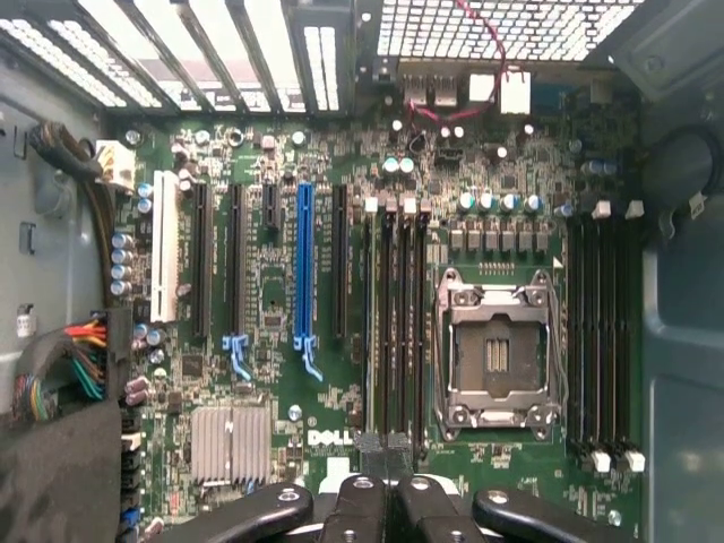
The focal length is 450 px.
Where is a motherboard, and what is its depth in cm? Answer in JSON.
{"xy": [382, 274], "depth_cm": 27.1}
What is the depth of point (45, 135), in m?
0.206
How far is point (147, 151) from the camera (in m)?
0.270
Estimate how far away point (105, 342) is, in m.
0.244
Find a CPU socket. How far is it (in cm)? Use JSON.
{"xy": [499, 384], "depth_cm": 26.9}
